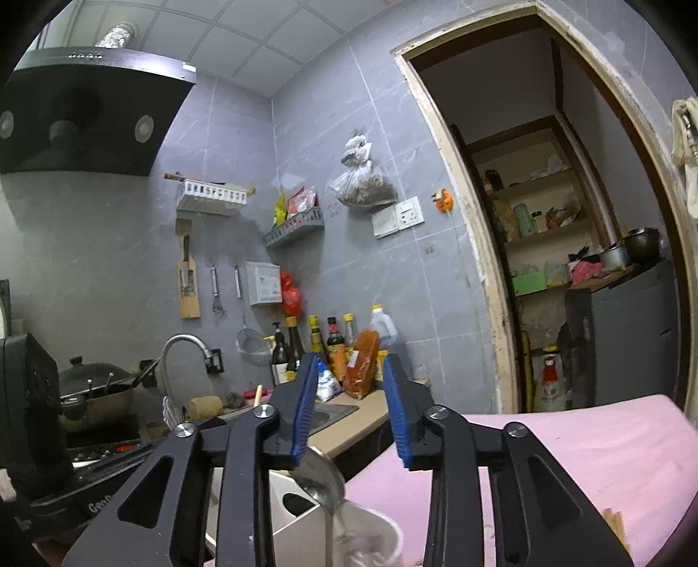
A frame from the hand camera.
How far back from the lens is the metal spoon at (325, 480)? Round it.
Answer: 11cm
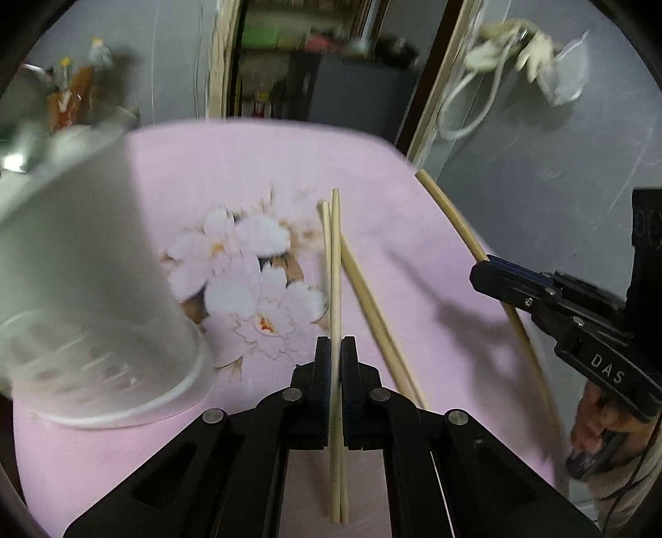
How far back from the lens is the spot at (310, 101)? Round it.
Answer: 89cm
